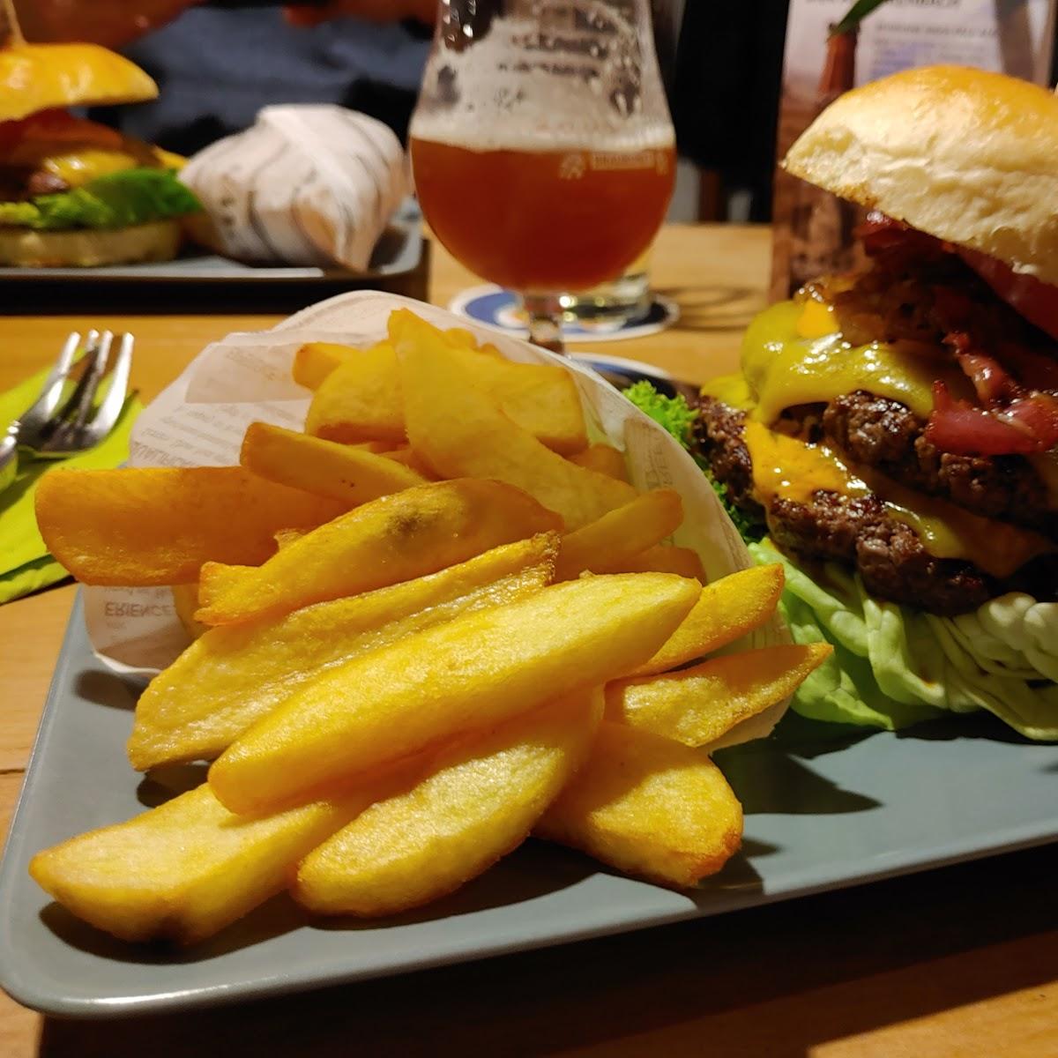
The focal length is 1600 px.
Q: Depth to the spot at x=940, y=721, please. Measure in centimetres. Round it.
A: 35 cm.
Q: Depth to the french fry at x=450, y=683, please. Measure in centimetres. Round it.
A: 28 cm.
Q: Depth to the paper wrapper at x=280, y=402, please. Measure in centimetres. Round it.
A: 39 cm.
Q: Depth to the yellow cheese at x=830, y=364, please. Measure in centimetres. Round it.
A: 39 cm.
Q: Depth to the pile of french fries at x=411, y=652, please. Measure in centimetres. Round it.
A: 29 cm.
